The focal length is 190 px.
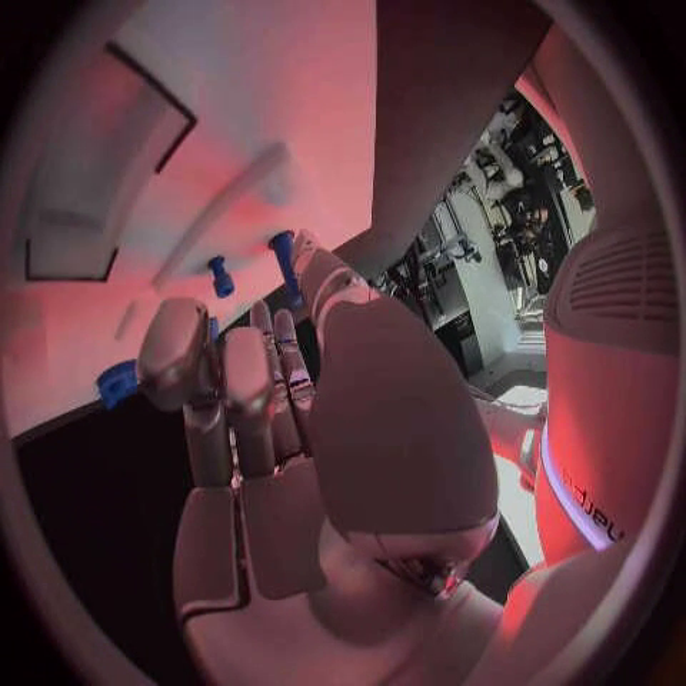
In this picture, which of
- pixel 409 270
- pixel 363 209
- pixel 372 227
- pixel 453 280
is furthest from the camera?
pixel 453 280

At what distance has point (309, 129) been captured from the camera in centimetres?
6.8

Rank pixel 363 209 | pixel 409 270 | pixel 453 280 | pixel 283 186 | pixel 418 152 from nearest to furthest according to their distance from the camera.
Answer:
pixel 283 186 < pixel 418 152 < pixel 363 209 < pixel 409 270 < pixel 453 280

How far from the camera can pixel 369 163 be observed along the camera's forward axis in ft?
0.369

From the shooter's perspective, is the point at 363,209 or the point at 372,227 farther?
the point at 372,227

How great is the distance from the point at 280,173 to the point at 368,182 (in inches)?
3.10

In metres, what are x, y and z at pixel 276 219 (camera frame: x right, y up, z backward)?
(-0.042, 0.066, -0.116)

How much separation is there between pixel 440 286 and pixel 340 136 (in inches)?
58.95

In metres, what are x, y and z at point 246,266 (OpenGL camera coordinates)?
(-0.077, 0.050, -0.145)

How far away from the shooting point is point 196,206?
6.8cm

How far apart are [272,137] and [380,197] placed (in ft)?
0.459

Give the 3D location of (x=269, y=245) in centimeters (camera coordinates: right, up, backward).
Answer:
(-5.4, 6.0, -13.8)

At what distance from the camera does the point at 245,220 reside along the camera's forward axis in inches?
3.85

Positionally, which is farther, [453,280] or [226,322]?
[453,280]

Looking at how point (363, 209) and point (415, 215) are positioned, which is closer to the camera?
point (363, 209)

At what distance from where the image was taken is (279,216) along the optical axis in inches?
4.51

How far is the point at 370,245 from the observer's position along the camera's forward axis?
1.010 feet

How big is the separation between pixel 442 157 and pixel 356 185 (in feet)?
0.333

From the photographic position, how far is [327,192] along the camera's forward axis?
0.396 feet

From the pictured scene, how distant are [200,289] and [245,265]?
1.56 inches

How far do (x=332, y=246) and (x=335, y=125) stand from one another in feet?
0.481

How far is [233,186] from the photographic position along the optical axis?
2.89 inches

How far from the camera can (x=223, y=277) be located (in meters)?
0.109
